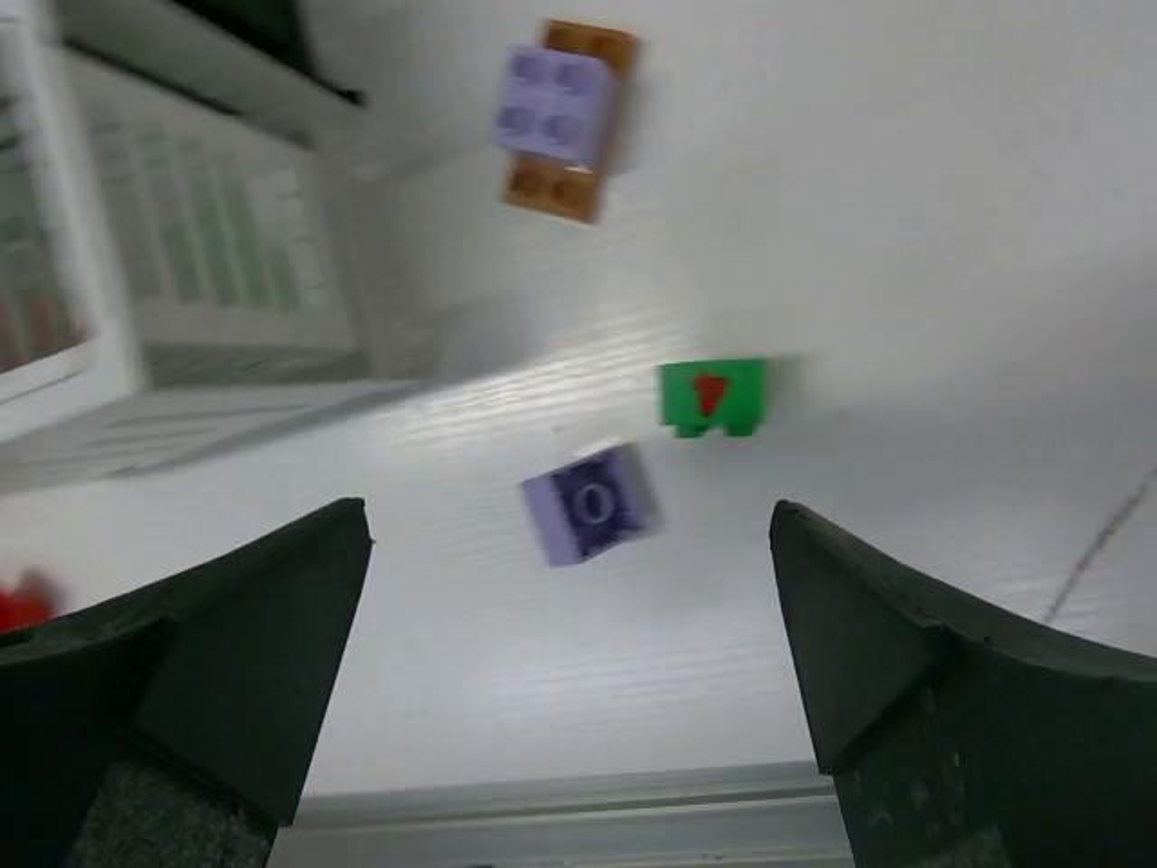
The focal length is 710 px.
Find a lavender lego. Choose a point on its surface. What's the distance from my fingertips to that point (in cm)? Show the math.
Where the fingertips would meet: at (566, 520), depth ≈ 14.9 cm
Lavender lego: at (561, 94), depth ≈ 22.5 cm
Forward = object depth - fingertip depth = 22.5 - 14.9 = 7.6 cm
Right of the fingertips ≈ -0.5 cm
Down from the fingertips ≈ -12.5 cm
Distance = √(forward² + right² + down²) = √(7.6² + (-0.5)² + (-12.5)²) = 14.6 cm
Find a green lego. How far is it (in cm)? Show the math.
Pixel: (709, 393)
Edges: (662, 397), (763, 397)
Apparent size = 763 - 662 = 101 px
Physical size ≈ 3.3 cm
Distance = focal length · physical size / apparent size = 710 · 3.3 / 101 = 23.2 cm
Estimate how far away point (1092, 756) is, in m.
0.053
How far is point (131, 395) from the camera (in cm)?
15.8
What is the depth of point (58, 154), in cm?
15.5
